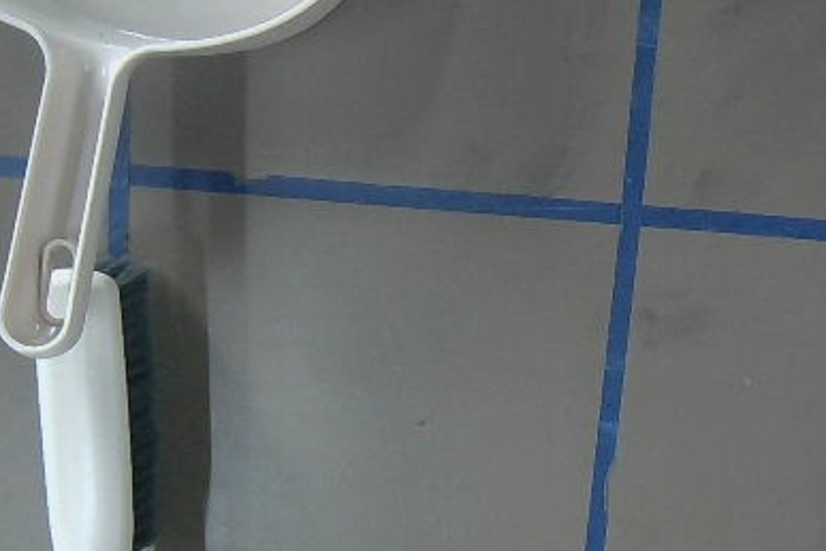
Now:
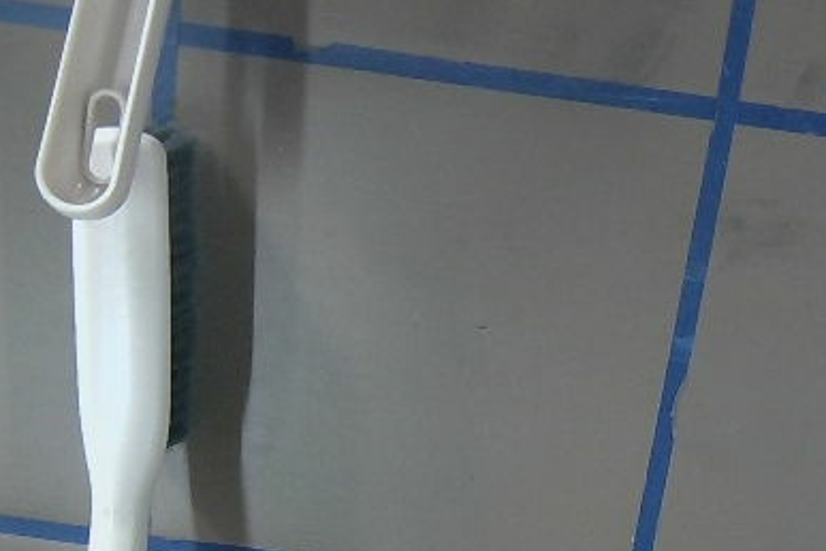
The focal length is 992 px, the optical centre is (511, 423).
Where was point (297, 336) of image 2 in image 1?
[252, 441]
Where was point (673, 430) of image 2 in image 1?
[606, 508]
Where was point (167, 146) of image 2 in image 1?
[121, 280]
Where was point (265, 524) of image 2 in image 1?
out of view
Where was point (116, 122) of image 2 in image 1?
[69, 266]
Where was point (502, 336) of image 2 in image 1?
[441, 430]
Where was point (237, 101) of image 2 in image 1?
[185, 232]
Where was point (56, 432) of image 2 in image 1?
[33, 543]
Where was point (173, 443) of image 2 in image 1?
[141, 548]
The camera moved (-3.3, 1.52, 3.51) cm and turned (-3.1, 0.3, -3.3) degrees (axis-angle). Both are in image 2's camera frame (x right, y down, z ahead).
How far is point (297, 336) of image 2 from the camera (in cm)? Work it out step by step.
In image 1: (252, 441)
Lens distortion: small
Without the rotation = (252, 441) rotated by (3.1, -0.3, 3.3) degrees = (247, 372)
Shift in x = 247 − 297 = -50 px
Pixels from centre = 247 − 511 = -264 px
Depth = (focal length × move right − pixels from centre × move ahead) / shift = (992 × (-3.3) − (-264) × 3.51) / (-50) = (-3273.6 − (-926.64)) / (-50) = -2346.96 / (-50) = 46.9 cm
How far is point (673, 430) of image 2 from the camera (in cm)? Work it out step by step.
In image 1: (606, 508)
Lens distortion: small
Without the rotation = (606, 508) rotated by (3.1, -0.3, 3.3) degrees = (597, 459)
Shift in x = 597 − 673 = -76 px
Pixels from centre = 597 − 511 = 86 px
Depth = (focal length × move right − pixels from centre × move ahead) / shift = (992 × (-3.3) − 86 × 3.51) / (-76) = (-3273.6 − 301.86) / (-76) = -3575.46 / (-76) = 47.0 cm
